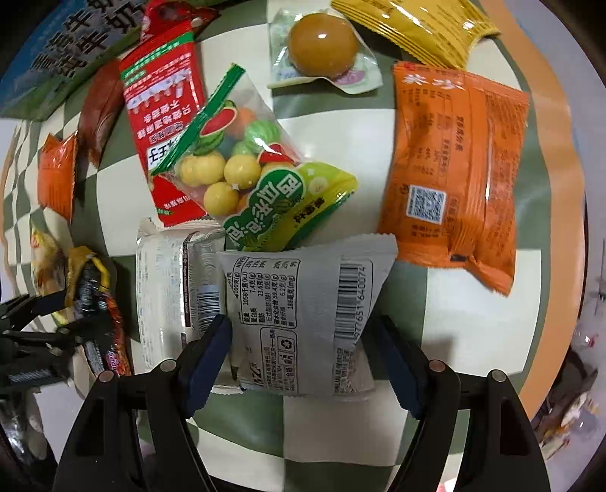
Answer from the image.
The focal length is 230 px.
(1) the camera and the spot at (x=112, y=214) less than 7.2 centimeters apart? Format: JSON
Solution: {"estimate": false}
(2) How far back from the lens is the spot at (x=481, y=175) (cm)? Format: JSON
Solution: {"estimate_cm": 6.5}
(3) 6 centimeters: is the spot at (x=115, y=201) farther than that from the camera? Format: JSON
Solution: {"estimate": true}
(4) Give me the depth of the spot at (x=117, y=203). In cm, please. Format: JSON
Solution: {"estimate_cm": 11.1}
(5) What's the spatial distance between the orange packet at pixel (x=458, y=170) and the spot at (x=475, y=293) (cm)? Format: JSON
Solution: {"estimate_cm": 5.6}
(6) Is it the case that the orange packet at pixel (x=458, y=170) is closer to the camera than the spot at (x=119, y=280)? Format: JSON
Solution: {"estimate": true}
